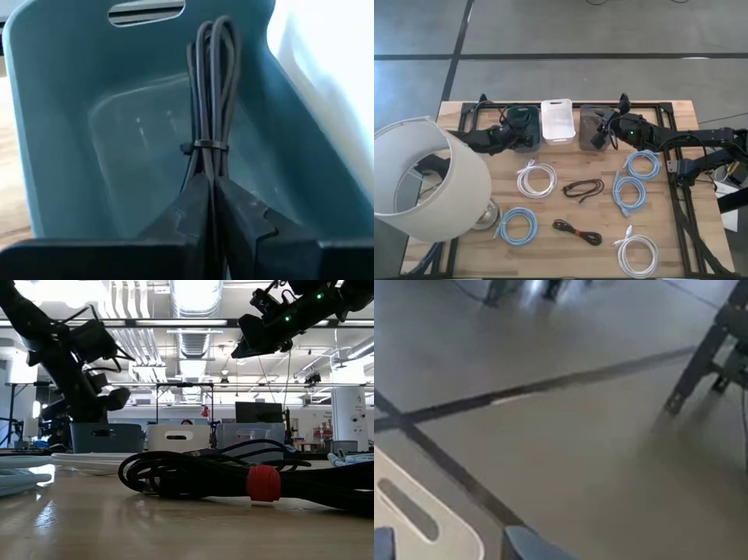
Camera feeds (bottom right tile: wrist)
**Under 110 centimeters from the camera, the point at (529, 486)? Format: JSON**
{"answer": false}

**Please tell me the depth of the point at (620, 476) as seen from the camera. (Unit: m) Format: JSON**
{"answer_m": 2.376}

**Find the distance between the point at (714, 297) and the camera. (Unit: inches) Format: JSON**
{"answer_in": 194.6}

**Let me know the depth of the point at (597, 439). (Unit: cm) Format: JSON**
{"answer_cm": 255.6}

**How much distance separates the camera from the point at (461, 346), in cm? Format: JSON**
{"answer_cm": 283.0}

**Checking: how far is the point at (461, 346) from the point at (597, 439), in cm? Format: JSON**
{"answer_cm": 80.5}

